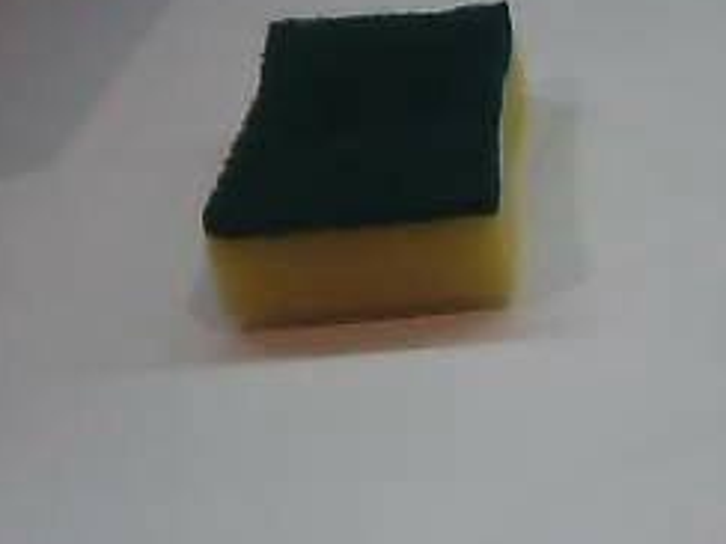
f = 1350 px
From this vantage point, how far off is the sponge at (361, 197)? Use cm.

About 31.5 centimeters

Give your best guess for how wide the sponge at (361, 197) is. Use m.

About 0.070 meters

